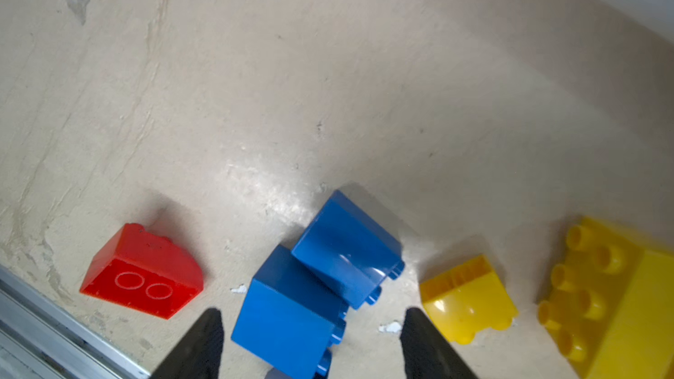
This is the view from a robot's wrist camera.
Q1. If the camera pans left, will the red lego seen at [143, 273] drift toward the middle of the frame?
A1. yes

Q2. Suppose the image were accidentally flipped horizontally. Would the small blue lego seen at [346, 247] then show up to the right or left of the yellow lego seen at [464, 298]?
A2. right

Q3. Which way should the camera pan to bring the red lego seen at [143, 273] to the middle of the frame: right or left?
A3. left

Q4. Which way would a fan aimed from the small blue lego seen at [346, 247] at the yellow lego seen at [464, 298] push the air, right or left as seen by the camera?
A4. right

